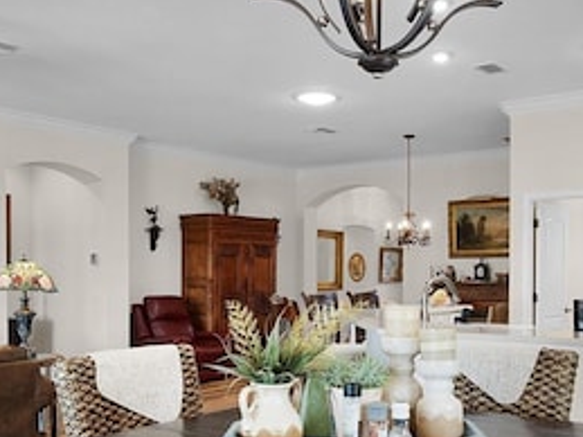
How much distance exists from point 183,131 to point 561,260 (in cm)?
400

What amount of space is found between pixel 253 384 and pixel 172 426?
1.90 ft

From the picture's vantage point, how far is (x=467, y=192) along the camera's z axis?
29.6ft

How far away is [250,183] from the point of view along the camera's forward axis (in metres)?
9.75

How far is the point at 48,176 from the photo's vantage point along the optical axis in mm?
9134

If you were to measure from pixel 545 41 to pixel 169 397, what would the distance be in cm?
345

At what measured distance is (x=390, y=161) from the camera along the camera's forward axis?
31.3ft

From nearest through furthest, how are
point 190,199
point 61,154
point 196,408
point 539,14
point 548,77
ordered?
point 196,408, point 539,14, point 548,77, point 61,154, point 190,199

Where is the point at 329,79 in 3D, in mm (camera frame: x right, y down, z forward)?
(313, -1053, 5856)

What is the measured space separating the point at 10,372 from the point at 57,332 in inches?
175

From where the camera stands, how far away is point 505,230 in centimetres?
862

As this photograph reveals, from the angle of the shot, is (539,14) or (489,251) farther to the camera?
(489,251)

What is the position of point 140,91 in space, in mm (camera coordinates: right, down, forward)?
(-1190, -1001, 6224)

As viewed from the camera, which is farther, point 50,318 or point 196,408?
point 50,318

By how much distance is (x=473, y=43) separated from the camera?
4834mm

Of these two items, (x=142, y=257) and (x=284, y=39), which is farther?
(x=142, y=257)

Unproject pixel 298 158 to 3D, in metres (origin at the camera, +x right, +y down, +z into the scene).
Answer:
(0.11, -0.74, 9.58)

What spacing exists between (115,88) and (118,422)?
4.22m

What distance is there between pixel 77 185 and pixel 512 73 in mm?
5166

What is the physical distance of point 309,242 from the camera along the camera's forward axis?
10404mm

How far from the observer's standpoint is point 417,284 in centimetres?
940

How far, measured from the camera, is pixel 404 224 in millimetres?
8746

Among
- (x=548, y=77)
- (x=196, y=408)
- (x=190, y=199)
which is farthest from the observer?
(x=190, y=199)
